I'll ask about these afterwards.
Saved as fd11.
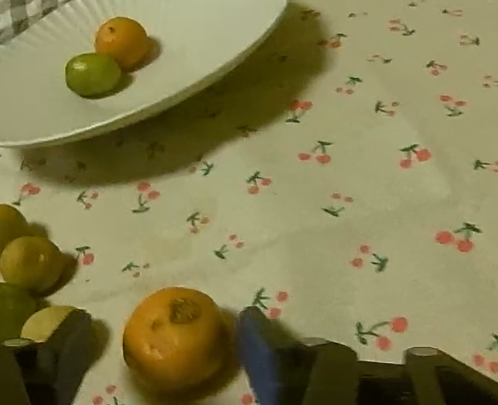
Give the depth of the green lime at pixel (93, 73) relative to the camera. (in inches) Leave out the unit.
11.7
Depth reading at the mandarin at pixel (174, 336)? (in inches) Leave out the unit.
5.9
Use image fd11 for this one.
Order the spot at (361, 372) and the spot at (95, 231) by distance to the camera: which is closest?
spot at (361, 372)
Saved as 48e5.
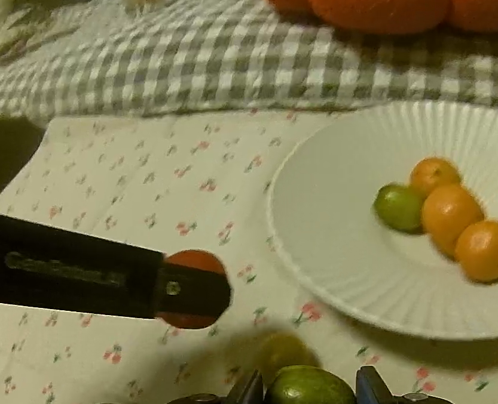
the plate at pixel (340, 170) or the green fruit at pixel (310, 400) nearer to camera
green fruit
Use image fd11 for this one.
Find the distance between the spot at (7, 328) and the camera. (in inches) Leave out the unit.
7.2
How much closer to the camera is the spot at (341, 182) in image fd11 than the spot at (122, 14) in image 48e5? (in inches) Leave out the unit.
21.1
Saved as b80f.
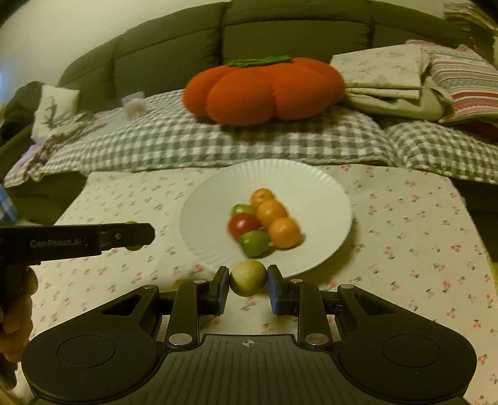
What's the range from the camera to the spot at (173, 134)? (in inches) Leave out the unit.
17.8
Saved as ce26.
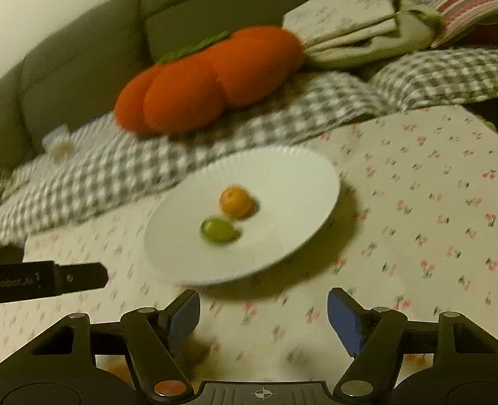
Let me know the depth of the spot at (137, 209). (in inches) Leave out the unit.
18.5
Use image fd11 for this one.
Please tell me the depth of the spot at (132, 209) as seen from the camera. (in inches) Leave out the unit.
9.1
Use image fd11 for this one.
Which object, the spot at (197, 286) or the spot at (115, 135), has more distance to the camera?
spot at (115, 135)
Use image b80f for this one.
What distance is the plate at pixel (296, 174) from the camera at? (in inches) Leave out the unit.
13.1
